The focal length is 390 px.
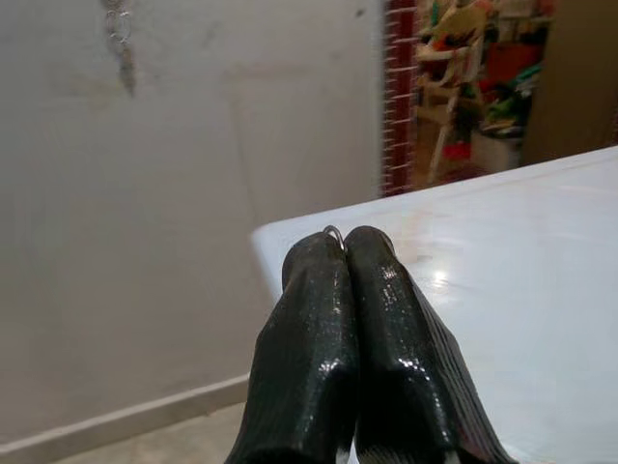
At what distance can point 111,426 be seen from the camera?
3.205ft

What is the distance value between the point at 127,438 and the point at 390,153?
970mm

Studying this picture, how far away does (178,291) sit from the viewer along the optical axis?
2.915ft

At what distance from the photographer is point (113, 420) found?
972 millimetres

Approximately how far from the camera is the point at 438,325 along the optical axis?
0.066 meters

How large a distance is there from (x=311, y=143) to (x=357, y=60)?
0.194m

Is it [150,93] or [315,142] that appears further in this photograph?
[315,142]

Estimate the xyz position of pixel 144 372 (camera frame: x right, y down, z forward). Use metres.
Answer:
(-0.394, 0.351, 0.948)

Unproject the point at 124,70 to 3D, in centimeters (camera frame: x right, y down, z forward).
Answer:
(-31.4, -26.9, 67.2)

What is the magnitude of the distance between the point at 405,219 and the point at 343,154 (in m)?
0.500

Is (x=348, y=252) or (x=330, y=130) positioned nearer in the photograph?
(x=348, y=252)

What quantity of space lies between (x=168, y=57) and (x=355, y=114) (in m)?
0.388

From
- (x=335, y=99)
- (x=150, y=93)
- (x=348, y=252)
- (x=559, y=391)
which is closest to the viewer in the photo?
(x=348, y=252)

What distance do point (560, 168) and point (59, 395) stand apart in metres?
1.083

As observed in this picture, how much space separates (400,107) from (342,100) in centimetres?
12.6

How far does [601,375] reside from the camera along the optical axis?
0.231m

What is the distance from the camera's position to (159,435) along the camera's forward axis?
101.4cm

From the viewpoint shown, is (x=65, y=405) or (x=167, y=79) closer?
(x=167, y=79)

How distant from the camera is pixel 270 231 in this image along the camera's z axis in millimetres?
403

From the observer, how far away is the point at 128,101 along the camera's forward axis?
0.700 m

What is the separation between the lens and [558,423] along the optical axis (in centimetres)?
20.7

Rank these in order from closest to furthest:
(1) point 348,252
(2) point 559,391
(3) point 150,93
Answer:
(1) point 348,252 < (2) point 559,391 < (3) point 150,93

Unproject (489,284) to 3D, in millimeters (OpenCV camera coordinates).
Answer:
(143, 45, 310)
